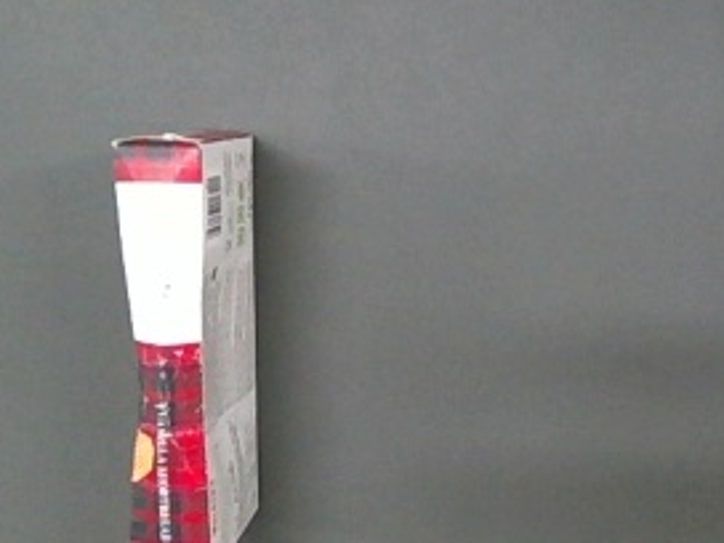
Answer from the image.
lens-to-point (302, 467) distance: 559 millimeters.
point (129, 461)/point (674, 38) closer to camera: Point (674, 38).
point (408, 224) depth value: 533 millimeters.
distance from camera to point (496, 283): 533 millimeters.
